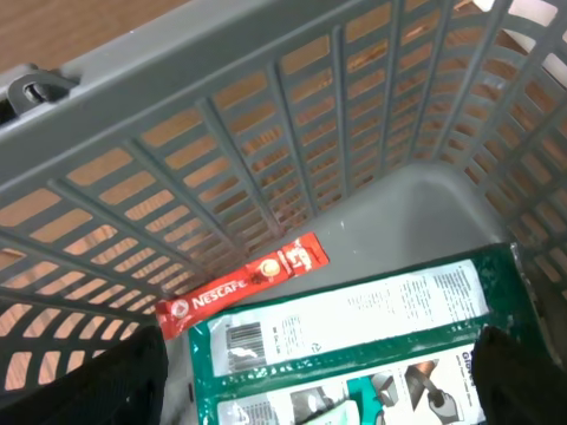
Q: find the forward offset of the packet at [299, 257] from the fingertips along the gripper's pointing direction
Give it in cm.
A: 23.5 cm
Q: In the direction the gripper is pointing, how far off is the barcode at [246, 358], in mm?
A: 169 mm
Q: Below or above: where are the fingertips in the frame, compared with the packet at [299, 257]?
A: below
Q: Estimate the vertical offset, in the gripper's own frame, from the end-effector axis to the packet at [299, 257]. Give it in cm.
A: down: 12.5 cm
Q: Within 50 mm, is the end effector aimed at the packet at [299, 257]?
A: no
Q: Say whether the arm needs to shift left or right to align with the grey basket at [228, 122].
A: left
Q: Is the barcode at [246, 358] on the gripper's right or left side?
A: left
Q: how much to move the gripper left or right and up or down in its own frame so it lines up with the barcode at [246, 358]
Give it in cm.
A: left: 6.4 cm, down: 18.5 cm
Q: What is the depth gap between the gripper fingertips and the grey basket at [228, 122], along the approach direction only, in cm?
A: 12.5 cm
